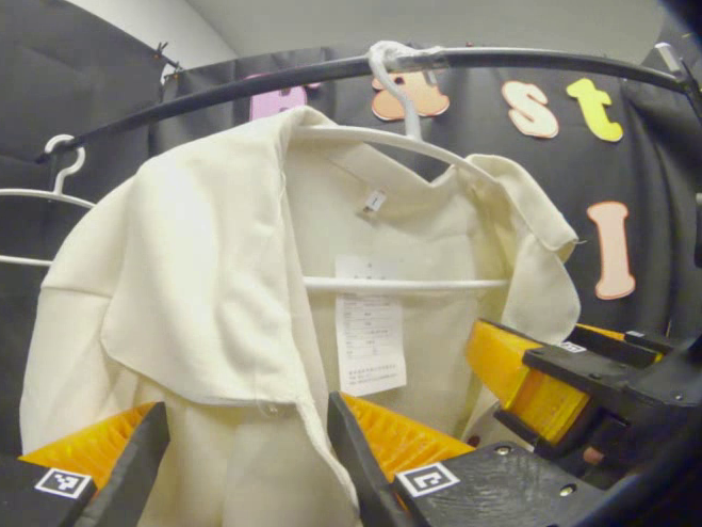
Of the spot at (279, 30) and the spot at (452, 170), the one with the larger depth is the spot at (279, 30).
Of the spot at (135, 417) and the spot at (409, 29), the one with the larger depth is the spot at (409, 29).
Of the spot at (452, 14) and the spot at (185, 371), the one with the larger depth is the spot at (452, 14).
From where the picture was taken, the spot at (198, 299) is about 11.0 cm away.
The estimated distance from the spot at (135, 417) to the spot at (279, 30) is 308.1 cm.
